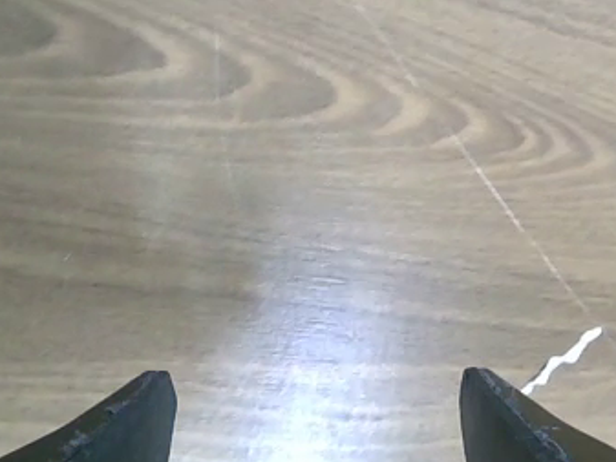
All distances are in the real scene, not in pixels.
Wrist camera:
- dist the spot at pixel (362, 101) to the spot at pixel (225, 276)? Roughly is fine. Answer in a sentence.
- The spot at pixel (225, 276) lies at a distance from the spot at pixel (362, 101) of about 0.07 meters.
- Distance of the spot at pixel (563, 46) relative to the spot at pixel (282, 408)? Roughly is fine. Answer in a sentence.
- The distance of the spot at pixel (282, 408) from the spot at pixel (563, 46) is about 0.15 meters.
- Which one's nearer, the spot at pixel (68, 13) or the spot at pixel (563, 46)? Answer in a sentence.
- Of the spot at pixel (563, 46) and the spot at pixel (68, 13), the one nearer the lens is the spot at pixel (68, 13).
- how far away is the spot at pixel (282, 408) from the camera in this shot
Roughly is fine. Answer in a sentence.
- The spot at pixel (282, 408) appears at a camera distance of 0.21 meters.
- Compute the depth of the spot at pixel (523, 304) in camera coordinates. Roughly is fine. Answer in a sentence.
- The estimated depth of the spot at pixel (523, 304) from the camera is 0.24 meters.
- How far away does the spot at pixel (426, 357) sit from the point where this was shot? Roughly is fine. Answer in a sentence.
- The z-distance from the camera to the spot at pixel (426, 357) is 0.23 meters.
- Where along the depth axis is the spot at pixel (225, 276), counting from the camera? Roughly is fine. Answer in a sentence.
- The spot at pixel (225, 276) is at a depth of 0.20 meters.
